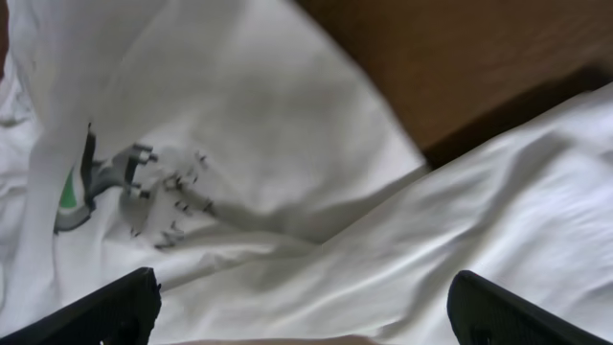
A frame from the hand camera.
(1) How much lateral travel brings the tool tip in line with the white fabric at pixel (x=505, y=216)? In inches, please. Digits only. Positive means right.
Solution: +3.9
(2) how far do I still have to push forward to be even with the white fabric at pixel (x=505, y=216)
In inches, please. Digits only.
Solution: 2.3
